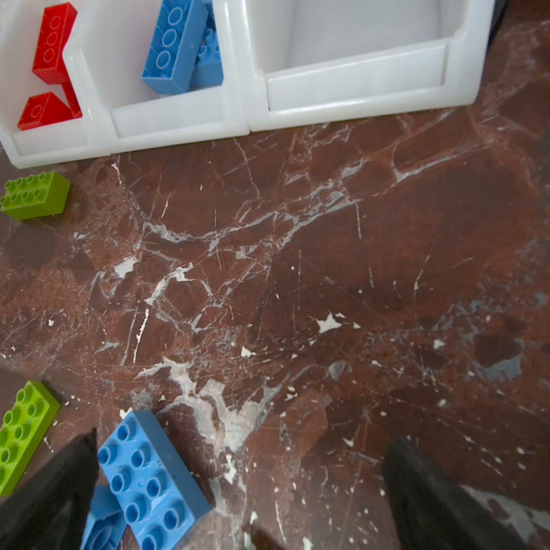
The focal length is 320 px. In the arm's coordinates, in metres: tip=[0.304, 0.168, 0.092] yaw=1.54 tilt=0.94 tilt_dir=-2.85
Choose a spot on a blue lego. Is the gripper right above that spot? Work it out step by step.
Blue lego: pixel (106, 525)
Spot straight below the gripper: (296, 434)
Offset right in the image ≈ -0.105 m
Offset up in the image ≈ -0.043 m
Image right, in the arm's axes = (cos(yaw), sin(yaw)) = (cos(1.54), sin(1.54)) = (0.031, 1.000)
Image up, in the arm's axes = (-sin(yaw), cos(yaw)) = (-1.000, 0.031)
Move = offset right × image right + offset up × image up = -0.105 × (0.031, 1.000) + (-0.043) × (-1.000, 0.031) = (0.040, -0.106) m
New position = tip + move = (0.304, 0.168) + (0.040, -0.106) = (0.344, 0.062) m
Length of the move = √(0.040² + (-0.106)²) = 0.113 m
Lined up (within 0.02 m)? 0.113 ≥ 0.02, so no
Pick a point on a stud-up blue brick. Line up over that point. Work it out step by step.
Stud-up blue brick: pixel (163, 503)
Spot straight below the gripper: (296, 434)
Offset right in the image ≈ -0.066 m
Offset up in the image ≈ -0.030 m
Image right, in the arm's axes = (cos(yaw), sin(yaw)) = (cos(1.54), sin(1.54)) = (0.031, 1.000)
Image up, in the arm's axes = (-sin(yaw), cos(yaw)) = (-1.000, 0.031)
Move = offset right × image right + offset up × image up = -0.066 × (0.031, 1.000) + (-0.030) × (-1.000, 0.031) = (0.028, -0.067) m
New position = tip + move = (0.304, 0.168) + (0.028, -0.067) = (0.332, 0.101) m
Length of the move = √(0.028² + (-0.067)²) = 0.073 m
Already lined up (within 0.02 m)? 0.073 ≥ 0.02, so no
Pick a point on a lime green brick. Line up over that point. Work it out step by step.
Lime green brick: pixel (15, 442)
Spot straight below the gripper: (296, 434)
Offset right in the image ≈ -0.196 m
Offset up in the image ≈ -0.007 m
Image right, in the arm's axes = (cos(yaw), sin(yaw)) = (cos(1.54), sin(1.54)) = (0.031, 1.000)
Image up, in the arm's axes = (-sin(yaw), cos(yaw)) = (-1.000, 0.031)
Move = offset right × image right + offset up × image up = -0.196 × (0.031, 1.000) + (-0.007) × (-1.000, 0.031) = (0.001, -0.196) m
New position = tip + move = (0.304, 0.168) + (0.001, -0.196) = (0.305, -0.028) m
Length of the move = √(0.001² + (-0.196)²) = 0.196 m
Already lined up (within 0.02 m)? 0.196 ≥ 0.02, so no
